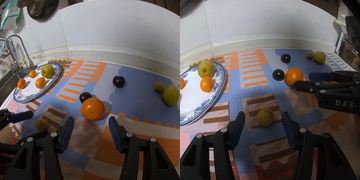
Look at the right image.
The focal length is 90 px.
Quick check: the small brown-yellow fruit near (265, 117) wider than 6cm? No
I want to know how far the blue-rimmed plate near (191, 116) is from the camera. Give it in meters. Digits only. 0.120
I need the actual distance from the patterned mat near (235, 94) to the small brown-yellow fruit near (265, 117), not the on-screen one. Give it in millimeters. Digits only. 87
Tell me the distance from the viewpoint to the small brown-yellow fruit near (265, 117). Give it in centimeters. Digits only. 11.7
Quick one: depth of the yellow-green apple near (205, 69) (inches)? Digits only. 7.0
